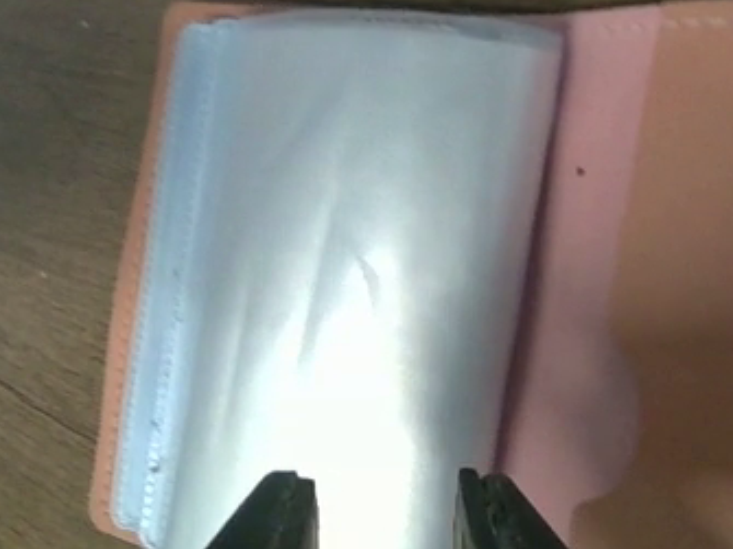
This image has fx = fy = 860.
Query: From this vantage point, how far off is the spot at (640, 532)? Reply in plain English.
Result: Measured from the camera, the spot at (640, 532) is 0.117 metres away.
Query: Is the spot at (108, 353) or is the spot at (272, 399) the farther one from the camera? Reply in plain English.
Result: Between the spot at (108, 353) and the spot at (272, 399), the one lying at greater depth is the spot at (108, 353).
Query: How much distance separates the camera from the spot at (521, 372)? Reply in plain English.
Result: The camera depth at the spot at (521, 372) is 0.127 metres.
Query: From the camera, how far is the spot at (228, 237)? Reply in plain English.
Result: The spot at (228, 237) lies at roughly 0.136 metres from the camera.
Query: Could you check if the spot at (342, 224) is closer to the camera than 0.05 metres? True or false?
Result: false
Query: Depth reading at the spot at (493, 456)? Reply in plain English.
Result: Seen from the camera, the spot at (493, 456) lies at a depth of 0.124 metres.
